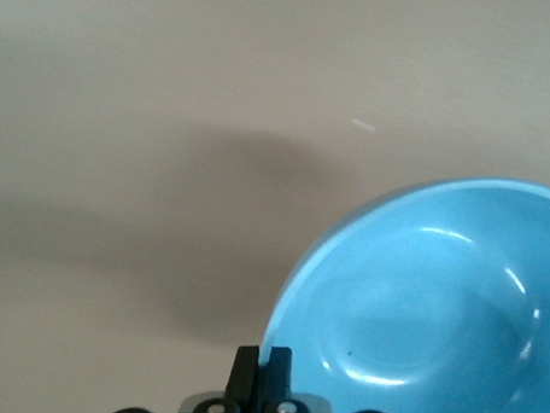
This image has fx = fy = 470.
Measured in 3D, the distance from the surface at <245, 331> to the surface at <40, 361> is 12.5 cm.
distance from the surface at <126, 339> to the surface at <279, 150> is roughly 14.7 cm
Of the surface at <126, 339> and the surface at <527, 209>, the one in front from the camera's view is the surface at <527, 209>.
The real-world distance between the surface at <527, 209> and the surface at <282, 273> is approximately 15.2 cm.
